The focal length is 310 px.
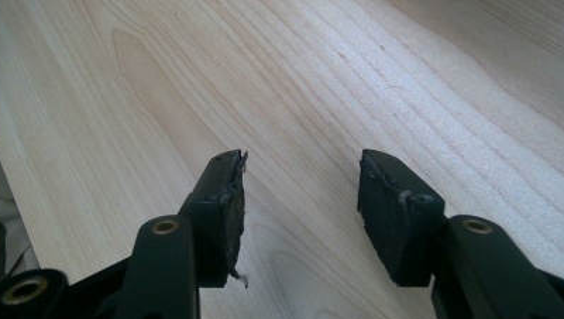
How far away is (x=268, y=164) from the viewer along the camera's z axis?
14.2 cm

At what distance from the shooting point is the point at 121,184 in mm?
171

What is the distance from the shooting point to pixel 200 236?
0.240ft

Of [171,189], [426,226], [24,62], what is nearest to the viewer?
[426,226]

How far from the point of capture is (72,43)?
20.9 centimetres

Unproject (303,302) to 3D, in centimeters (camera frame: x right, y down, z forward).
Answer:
(0.9, 5.9, 12.7)

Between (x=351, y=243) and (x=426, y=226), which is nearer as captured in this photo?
(x=426, y=226)

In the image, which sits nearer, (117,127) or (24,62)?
(117,127)

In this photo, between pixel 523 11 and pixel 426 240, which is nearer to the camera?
pixel 426 240

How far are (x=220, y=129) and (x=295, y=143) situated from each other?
0.134ft

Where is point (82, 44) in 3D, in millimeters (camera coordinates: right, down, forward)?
(-136, -78, 204)

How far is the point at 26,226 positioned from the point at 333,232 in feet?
0.652

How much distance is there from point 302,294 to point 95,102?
0.168m

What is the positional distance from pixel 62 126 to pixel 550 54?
25.7 centimetres

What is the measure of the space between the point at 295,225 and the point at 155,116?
10.0 cm

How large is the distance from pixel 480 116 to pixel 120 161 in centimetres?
17.9

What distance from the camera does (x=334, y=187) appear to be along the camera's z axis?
0.427 ft

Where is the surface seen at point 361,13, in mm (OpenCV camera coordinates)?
(36, -66, 139)

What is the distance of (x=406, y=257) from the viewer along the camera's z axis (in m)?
0.074

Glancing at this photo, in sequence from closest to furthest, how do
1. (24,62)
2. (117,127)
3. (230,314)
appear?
(230,314)
(117,127)
(24,62)

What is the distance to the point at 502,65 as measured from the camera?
0.382ft

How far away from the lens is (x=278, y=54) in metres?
0.150

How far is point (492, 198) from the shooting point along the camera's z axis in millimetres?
110
